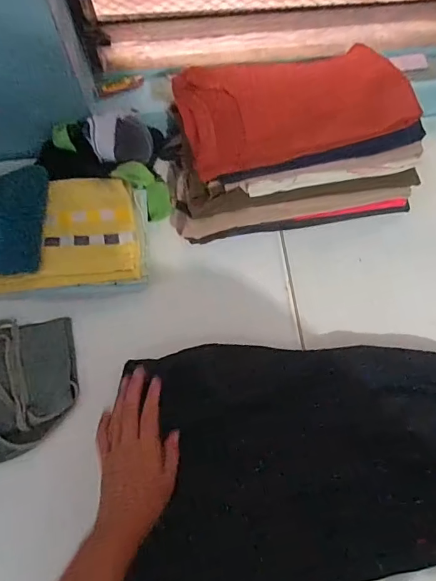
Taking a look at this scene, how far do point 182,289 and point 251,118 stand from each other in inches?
9.68

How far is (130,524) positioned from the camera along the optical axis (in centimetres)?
43.3

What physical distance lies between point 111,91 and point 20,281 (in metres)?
0.306

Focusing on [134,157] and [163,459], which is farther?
[134,157]

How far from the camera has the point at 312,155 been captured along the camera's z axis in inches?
22.17

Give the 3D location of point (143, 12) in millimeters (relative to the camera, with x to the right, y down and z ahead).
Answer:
(-111, -418, 648)

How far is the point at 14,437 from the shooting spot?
543 mm

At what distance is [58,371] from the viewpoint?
573 millimetres

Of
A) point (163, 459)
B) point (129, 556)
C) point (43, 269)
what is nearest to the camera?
point (129, 556)

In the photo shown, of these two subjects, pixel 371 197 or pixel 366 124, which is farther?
pixel 371 197

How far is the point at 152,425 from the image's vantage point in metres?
0.482

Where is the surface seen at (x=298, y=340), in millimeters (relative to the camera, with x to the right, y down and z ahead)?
(108, 67, 586)

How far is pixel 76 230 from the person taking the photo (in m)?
0.604

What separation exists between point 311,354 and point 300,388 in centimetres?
4.5

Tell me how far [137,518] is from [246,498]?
0.486 feet

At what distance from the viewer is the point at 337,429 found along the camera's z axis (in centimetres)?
54.4

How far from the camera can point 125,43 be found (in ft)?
2.219

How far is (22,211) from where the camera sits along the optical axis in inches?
23.65

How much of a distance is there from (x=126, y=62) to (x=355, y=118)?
1.216 feet

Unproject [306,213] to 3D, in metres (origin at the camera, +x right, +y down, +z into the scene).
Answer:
(0.127, -0.110, 0.615)

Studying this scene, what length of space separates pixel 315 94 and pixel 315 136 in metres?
0.055

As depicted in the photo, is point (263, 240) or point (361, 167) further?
point (263, 240)

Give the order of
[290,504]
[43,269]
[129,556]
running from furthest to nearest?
1. [43,269]
2. [290,504]
3. [129,556]
